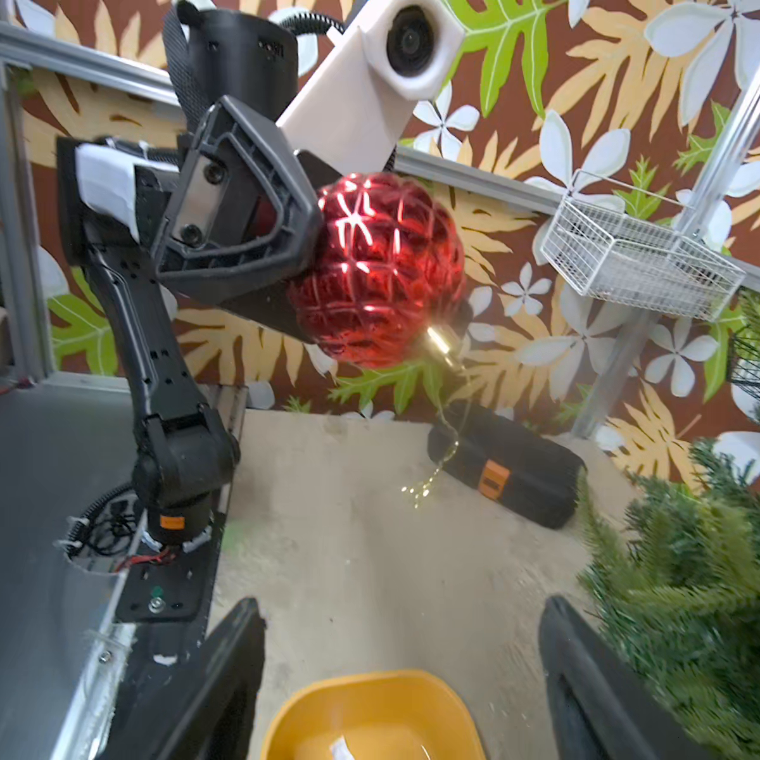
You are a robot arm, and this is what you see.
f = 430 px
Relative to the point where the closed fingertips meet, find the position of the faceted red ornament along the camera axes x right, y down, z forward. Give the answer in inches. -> (-0.2, -2.9, 0.7)
